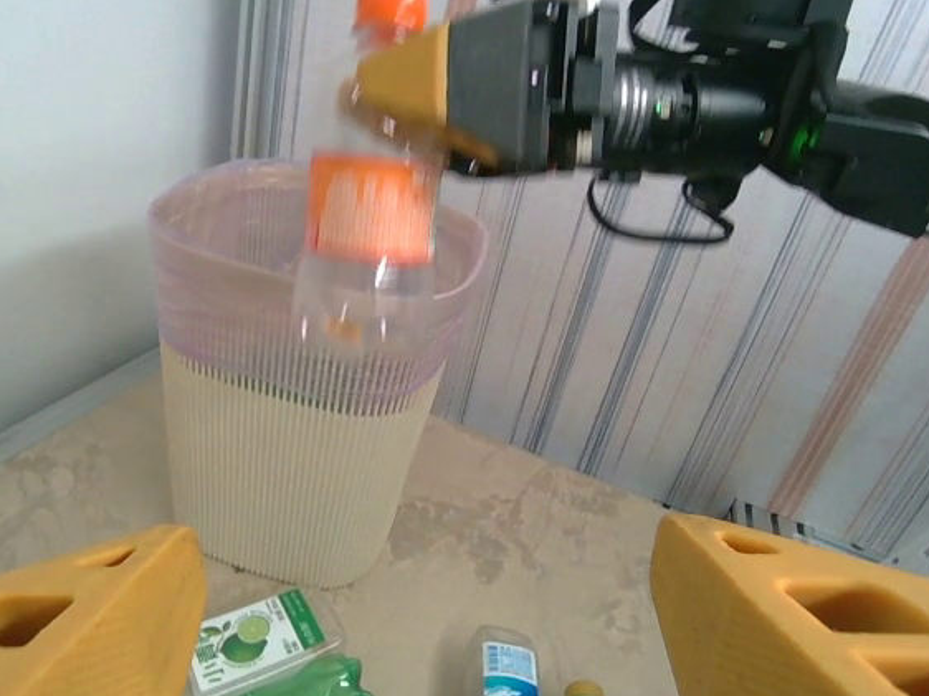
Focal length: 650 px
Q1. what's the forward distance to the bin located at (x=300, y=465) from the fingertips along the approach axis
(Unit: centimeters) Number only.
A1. 32.3

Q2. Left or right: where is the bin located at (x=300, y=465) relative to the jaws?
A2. left

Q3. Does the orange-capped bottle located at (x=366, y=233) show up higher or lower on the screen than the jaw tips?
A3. Higher.

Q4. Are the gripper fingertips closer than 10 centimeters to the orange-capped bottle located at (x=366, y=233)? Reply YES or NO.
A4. NO.

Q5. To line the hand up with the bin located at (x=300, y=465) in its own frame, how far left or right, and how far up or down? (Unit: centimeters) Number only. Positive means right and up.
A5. -9.3, -25.1

